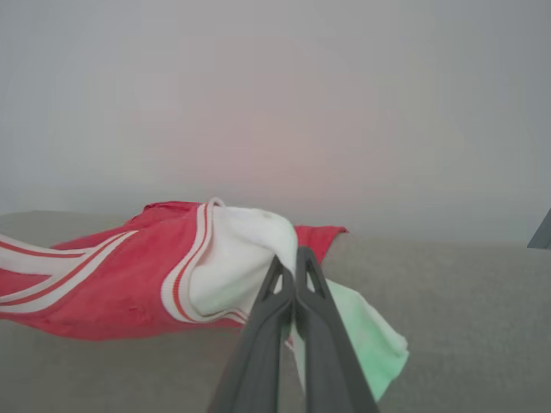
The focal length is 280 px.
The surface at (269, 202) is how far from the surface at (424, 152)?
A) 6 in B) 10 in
B) 10 in
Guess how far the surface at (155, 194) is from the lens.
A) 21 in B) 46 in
A) 21 in
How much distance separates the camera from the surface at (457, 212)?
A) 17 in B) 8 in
A) 17 in
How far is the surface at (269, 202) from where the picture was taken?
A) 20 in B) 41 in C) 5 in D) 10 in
A) 20 in
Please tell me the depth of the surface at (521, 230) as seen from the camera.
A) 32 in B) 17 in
B) 17 in
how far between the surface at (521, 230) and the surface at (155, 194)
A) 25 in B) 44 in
A) 25 in
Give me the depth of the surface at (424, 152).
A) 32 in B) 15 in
B) 15 in
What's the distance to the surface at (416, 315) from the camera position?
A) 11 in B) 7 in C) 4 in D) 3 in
A) 11 in
